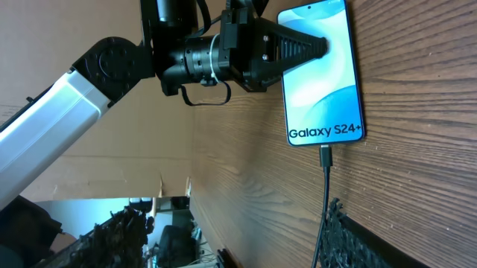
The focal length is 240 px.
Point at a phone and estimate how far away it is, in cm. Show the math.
Position in the image: (323, 112)
Edges: (282, 77), (355, 69)
Size in the image = √((355 - 282)² + (77 - 69)²) = 73 px
Real size ≈ 7.3 cm
Depth = focal length · real size / size in the image = 240 · 7.3 / 73 = 24.0 cm
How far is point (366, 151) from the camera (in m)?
0.240
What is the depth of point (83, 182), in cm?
80.7
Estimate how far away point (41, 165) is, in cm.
26.4
